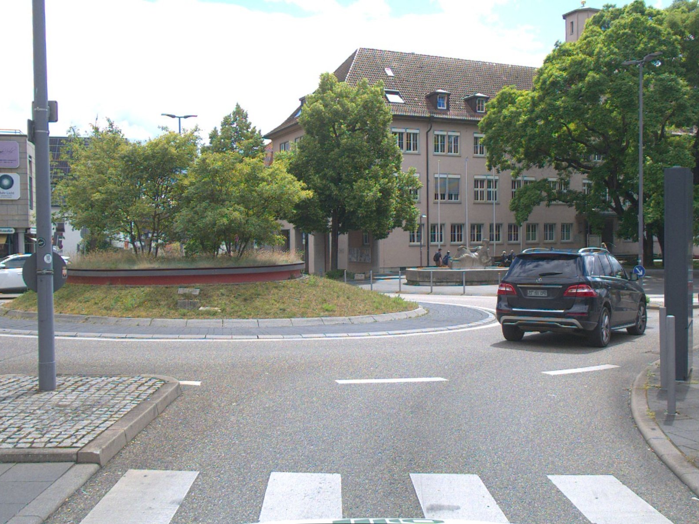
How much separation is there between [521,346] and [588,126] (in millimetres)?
33895

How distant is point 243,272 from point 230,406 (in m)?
11.1

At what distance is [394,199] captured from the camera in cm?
4226

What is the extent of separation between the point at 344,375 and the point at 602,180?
3856cm

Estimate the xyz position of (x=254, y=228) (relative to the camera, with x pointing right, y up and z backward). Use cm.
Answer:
(-247, 83, -1834)

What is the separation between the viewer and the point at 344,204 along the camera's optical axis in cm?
4225

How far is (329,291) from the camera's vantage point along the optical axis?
19.0 m

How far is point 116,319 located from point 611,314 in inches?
409

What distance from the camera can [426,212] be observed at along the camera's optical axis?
183 feet

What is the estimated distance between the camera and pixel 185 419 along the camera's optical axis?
6606 millimetres

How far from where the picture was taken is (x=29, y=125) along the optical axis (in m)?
6.70

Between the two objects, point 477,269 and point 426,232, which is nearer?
point 477,269

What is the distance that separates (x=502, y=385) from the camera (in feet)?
29.0

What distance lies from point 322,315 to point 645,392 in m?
9.58

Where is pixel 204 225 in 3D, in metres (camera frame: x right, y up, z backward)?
(-3.71, 0.89, -18.11)

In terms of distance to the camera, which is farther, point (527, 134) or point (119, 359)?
point (527, 134)

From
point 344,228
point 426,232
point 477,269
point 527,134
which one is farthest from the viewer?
point 426,232

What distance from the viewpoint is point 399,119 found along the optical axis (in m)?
54.3

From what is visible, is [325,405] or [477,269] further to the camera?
[477,269]

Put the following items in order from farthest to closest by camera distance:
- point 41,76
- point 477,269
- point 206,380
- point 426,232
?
point 426,232, point 477,269, point 206,380, point 41,76

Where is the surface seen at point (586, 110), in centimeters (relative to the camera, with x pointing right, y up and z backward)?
(1593, 967, -4723)

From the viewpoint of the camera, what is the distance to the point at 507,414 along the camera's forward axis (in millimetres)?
7121

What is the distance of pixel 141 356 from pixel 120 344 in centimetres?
210
